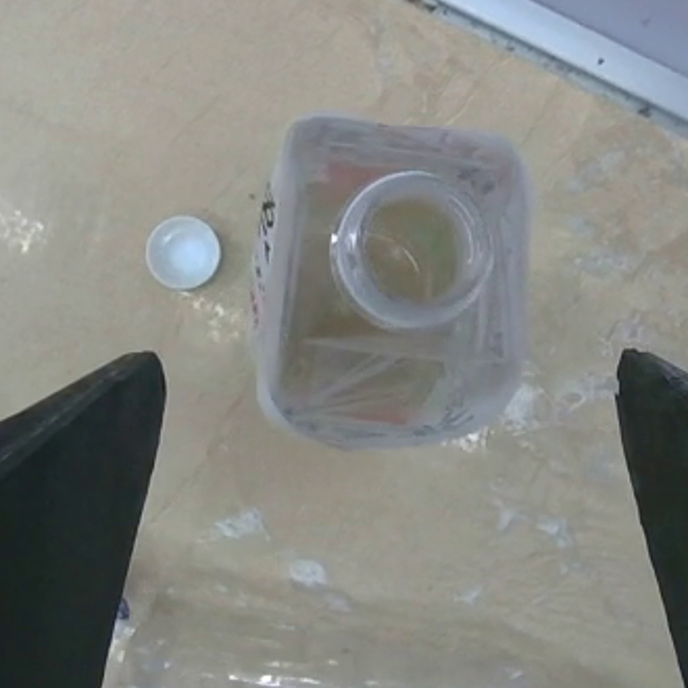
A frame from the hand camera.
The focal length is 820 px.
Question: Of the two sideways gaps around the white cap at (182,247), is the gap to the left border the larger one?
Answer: No

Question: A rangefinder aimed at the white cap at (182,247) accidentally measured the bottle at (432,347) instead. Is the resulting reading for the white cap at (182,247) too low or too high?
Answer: Too low

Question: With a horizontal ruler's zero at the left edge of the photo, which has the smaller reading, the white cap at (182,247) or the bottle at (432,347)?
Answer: The white cap

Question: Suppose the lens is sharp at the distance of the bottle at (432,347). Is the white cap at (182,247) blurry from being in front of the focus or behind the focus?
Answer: Behind the focus

